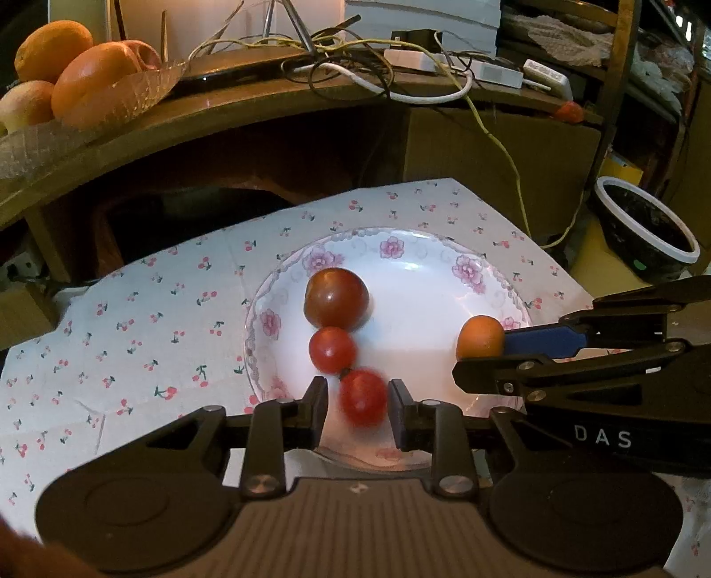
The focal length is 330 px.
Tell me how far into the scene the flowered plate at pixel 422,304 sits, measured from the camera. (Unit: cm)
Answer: About 23.8 centimetres
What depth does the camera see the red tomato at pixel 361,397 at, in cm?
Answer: About 15.5 centimetres
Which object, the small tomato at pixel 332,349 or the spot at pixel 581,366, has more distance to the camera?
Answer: The small tomato at pixel 332,349
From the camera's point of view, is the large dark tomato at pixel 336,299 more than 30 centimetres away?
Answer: No
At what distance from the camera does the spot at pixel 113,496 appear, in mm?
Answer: About 43 millimetres
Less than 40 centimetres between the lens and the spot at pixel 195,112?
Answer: Yes
